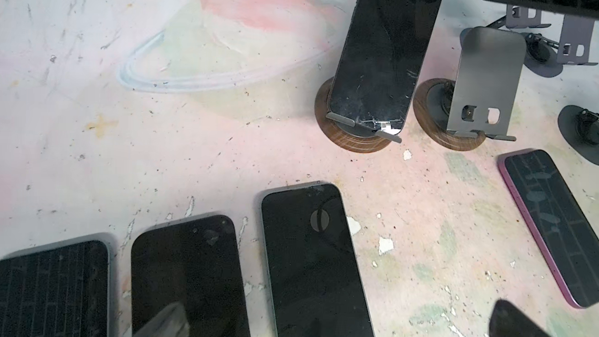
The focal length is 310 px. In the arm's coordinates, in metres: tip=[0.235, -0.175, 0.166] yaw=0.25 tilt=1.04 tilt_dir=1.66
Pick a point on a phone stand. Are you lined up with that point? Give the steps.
Phone stand: pixel (352, 144)
Going straight down, the gripper lands at: (278, 332)
Gap right in the image ≈ 0.061 m
Gap up in the image ≈ 0.151 m
Image right, in the arm's axes = (cos(yaw), sin(yaw)) = (cos(0.25), sin(0.25)) = (0.969, 0.247)
Image up, in the arm's axes = (-sin(yaw), cos(yaw)) = (-0.247, 0.969)
Move = gap right × image right + gap up × image up = 0.061 × (0.969, 0.247) + 0.151 × (-0.247, 0.969) = (0.022, 0.161) m
Target = tip + move = (0.235, -0.175) + (0.022, 0.161) = (0.257, -0.014) m
Length of the move = √(0.022² + 0.161²) = 0.162 m
Lined up (within 0.02 m)? 0.162 ≥ 0.02, so no
